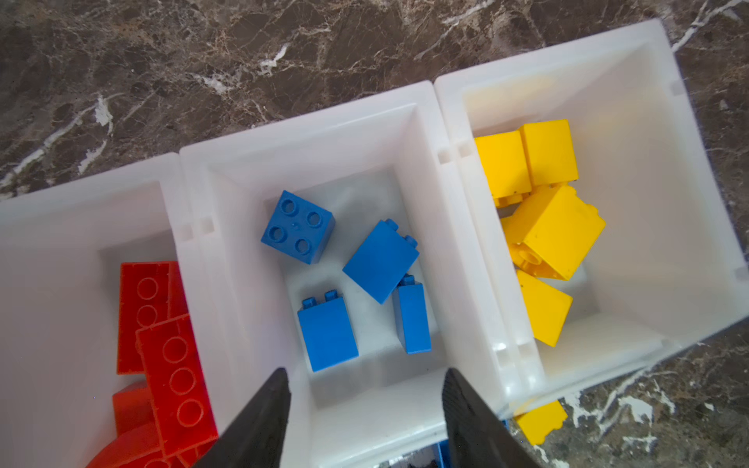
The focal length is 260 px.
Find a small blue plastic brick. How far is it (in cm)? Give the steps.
Location: (300, 226)
Endpoints: (287, 254), (311, 203)
Apparent span = √((311 − 287)² + (254 − 203)²) = 56 px
Physical span ≈ 3.1 cm
Depth = focal length × physical span ÷ apparent span = 260 × 3.1 ÷ 56 = 14.4 cm
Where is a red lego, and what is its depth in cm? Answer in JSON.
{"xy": [180, 403], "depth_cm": 14.2}
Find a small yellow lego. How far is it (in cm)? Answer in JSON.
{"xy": [555, 226], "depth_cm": 14.2}
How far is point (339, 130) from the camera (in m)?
0.121
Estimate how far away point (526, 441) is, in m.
0.192
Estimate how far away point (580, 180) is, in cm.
18.5
